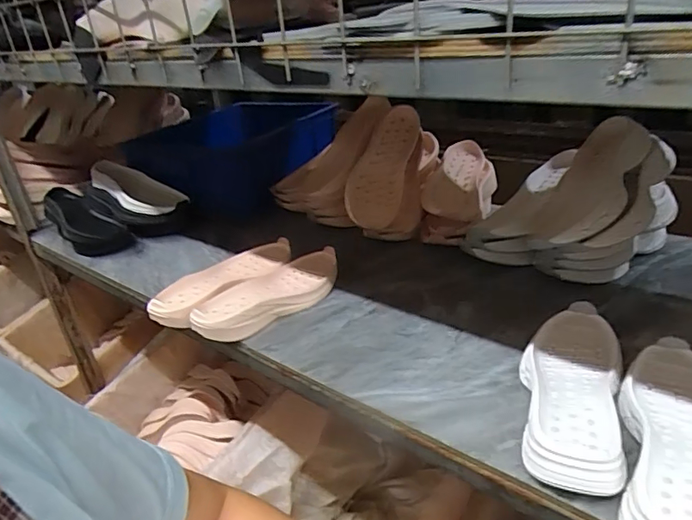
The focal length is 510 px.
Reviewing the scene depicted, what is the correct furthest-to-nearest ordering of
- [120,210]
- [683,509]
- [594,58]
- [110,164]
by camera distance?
[110,164] > [120,210] > [683,509] > [594,58]

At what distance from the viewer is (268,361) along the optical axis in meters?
0.720

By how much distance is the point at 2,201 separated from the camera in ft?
4.316

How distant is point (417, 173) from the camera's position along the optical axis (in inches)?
38.27

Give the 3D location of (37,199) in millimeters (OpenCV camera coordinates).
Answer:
(-824, -162, 1368)

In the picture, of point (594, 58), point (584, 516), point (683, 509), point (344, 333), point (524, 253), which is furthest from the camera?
point (524, 253)

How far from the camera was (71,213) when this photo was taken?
1.189 m

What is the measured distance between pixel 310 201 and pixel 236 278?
25.2 centimetres

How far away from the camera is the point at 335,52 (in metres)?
0.423

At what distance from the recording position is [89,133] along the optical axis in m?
1.967

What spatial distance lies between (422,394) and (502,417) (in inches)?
3.76

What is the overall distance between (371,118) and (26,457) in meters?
0.937

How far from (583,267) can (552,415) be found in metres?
0.310

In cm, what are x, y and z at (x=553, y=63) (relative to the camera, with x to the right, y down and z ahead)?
(12.9, -12.2, 31.8)

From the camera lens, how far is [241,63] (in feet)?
1.662

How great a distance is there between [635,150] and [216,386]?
1.178m

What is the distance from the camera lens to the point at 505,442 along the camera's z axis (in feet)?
1.741

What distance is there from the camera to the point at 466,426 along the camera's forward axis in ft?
1.831

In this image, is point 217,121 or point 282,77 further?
point 217,121

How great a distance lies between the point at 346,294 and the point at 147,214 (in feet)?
1.747

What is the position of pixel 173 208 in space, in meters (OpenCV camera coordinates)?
(-0.369, -0.110, 1.096)

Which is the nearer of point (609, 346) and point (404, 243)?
point (609, 346)

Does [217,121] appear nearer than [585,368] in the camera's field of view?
No
